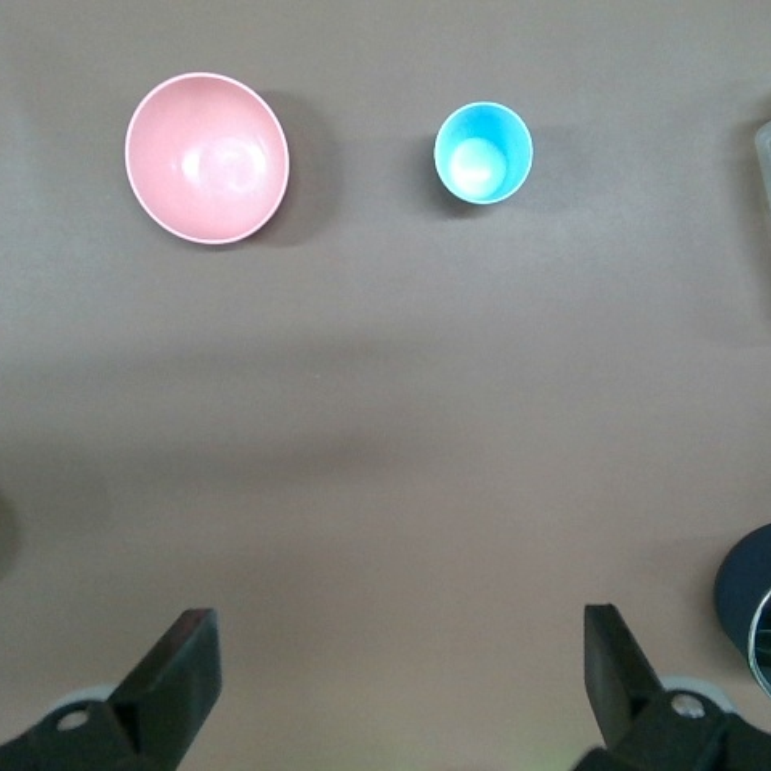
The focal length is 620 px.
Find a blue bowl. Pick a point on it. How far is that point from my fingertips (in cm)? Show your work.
Where the fingertips would meet: at (404, 614), depth ≈ 16.4 cm
Blue bowl: at (482, 145), depth ≈ 55.3 cm
Ahead = object depth − fingertip depth = 55.3 − 16.4 = 38.9 cm
Right of the fingertips ≈ 4.4 cm
Down from the fingertips ≈ -27.6 cm
Straight-line distance = √(ahead² + right² + down²) = √(38.9² + 4.4² + (-27.6)²) = 47.9 cm
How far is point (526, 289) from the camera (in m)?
0.582
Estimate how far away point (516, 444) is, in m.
0.611
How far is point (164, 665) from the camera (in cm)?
12.1
